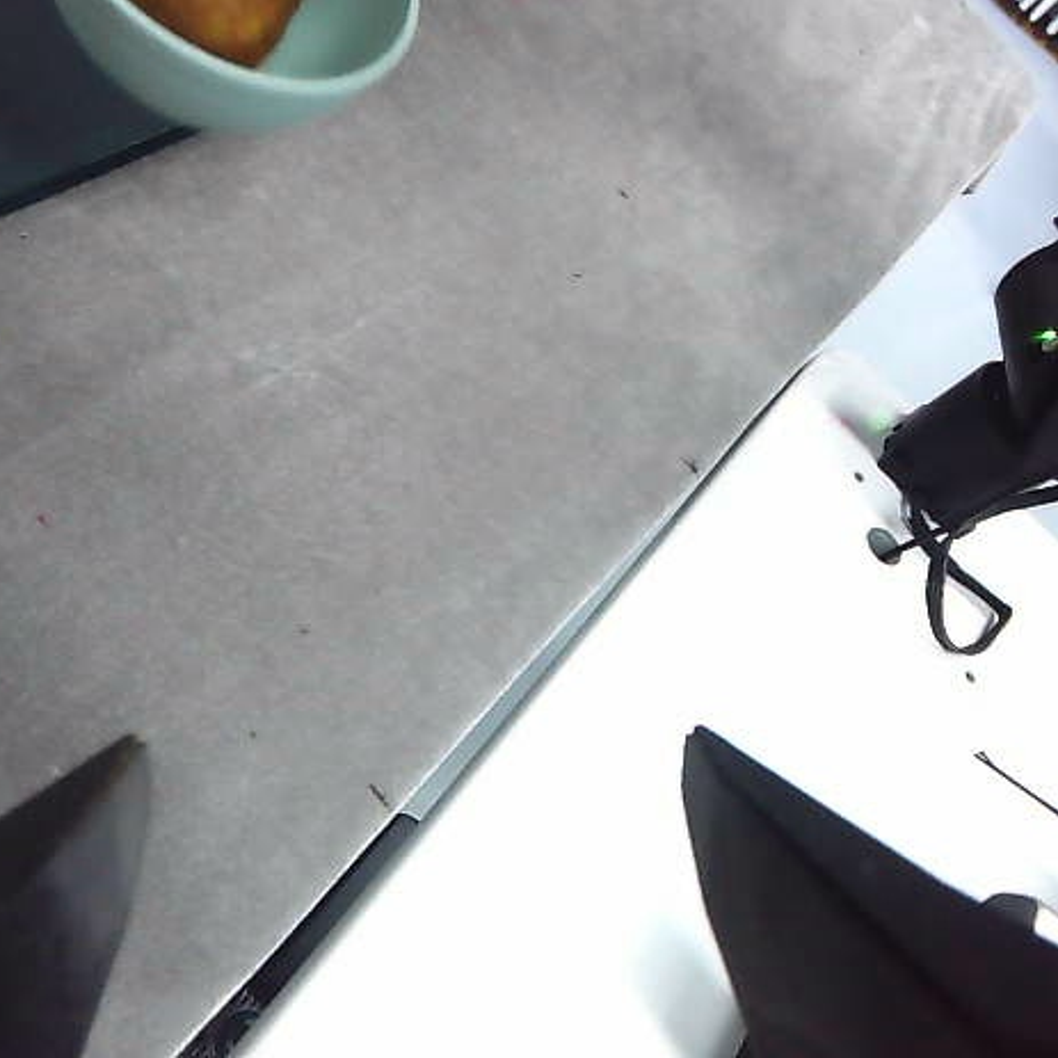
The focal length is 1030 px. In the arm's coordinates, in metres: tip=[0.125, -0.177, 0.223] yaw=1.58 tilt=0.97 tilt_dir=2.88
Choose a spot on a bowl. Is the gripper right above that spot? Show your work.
Bowl: pixel (353, 28)
Going straight down, the gripper lands at: (153, 996)
Error right in the image ≈ 0.020 m
Error up in the image ≈ 0.333 m
Image right, in the arm's axes = (cos(yaw), sin(yaw)) = (cos(1.58), sin(1.58)) = (-0.009, 1.000)
Image up, in the arm's axes = (-sin(yaw), cos(yaw)) = (-1.000, -0.009)
Move = error right · image right + error up · image up = 0.020 · (-0.009, 1.000) + 0.333 · (-1.000, -0.009) = (-0.333, 0.017) m
New position = tip + move = (0.125, -0.177) + (-0.333, 0.017) = (-0.208, -0.160) m
Distance to move = √((-0.333)² + 0.017²) = 0.333 m
Lined up (within 0.02 m)? 0.333 ≥ 0.02, so no
